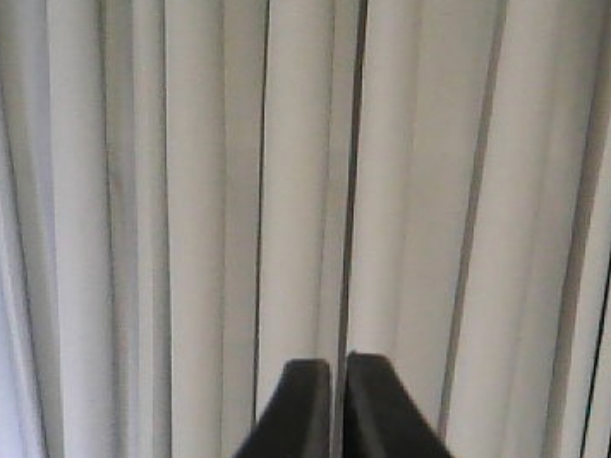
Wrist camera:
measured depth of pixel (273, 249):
101 centimetres.
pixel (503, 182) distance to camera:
98 centimetres.
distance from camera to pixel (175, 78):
92 centimetres.
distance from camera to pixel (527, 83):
94 centimetres.
